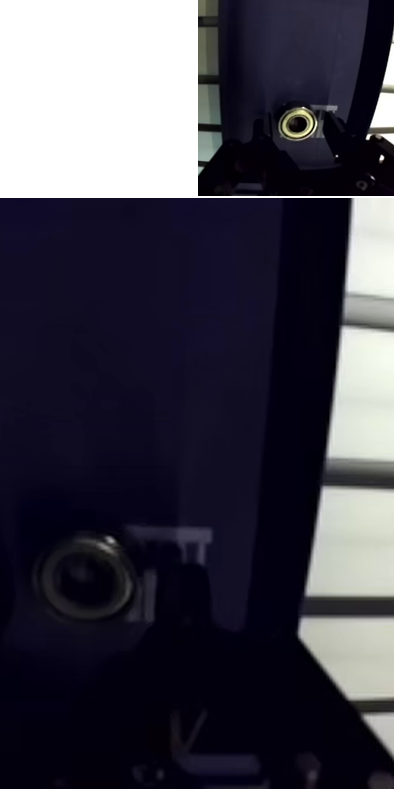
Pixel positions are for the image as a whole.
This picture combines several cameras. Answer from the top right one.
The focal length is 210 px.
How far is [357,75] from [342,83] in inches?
0.61

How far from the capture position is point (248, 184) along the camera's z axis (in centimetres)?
19.4

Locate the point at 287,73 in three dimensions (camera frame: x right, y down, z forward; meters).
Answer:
(-0.006, -0.020, 0.171)

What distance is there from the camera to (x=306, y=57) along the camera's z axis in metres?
0.167

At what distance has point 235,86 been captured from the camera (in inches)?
6.61

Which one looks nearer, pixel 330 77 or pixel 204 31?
pixel 204 31

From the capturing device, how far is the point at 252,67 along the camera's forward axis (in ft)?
0.539

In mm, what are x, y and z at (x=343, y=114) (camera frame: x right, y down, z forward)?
(45, 15, 196)

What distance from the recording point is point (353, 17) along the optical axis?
0.158 meters

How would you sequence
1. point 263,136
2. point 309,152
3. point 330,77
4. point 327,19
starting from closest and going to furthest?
point 263,136 → point 327,19 → point 330,77 → point 309,152

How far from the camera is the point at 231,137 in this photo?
0.183 metres

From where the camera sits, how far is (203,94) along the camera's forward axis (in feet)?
0.569

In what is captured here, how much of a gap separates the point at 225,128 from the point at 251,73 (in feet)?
0.159

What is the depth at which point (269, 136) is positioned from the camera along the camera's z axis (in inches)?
5.34

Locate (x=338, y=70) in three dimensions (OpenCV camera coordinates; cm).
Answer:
(3.6, -2.3, 17.6)

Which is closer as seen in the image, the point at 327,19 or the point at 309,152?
the point at 327,19

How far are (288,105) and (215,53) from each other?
0.075 m

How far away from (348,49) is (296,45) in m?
0.044

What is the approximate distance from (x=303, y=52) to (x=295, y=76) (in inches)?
0.83

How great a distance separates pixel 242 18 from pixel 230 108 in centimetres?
7.6

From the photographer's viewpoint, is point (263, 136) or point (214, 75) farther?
point (214, 75)

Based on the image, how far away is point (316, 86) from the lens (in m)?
0.180

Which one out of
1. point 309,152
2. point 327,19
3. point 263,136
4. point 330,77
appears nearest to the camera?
point 263,136
